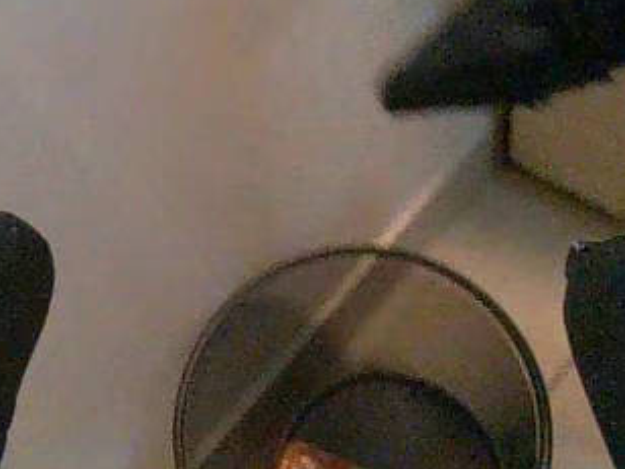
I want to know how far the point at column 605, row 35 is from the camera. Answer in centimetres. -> Approximately 16.1 cm.
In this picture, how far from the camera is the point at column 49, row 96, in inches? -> Approximately 15.7 in.
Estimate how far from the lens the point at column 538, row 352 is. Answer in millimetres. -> Approximately 818 mm.
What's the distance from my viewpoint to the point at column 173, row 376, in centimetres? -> Approximately 64.8 cm.
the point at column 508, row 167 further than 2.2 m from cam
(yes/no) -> No.
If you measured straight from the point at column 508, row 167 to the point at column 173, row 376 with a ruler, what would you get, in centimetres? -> Approximately 43.6 cm.
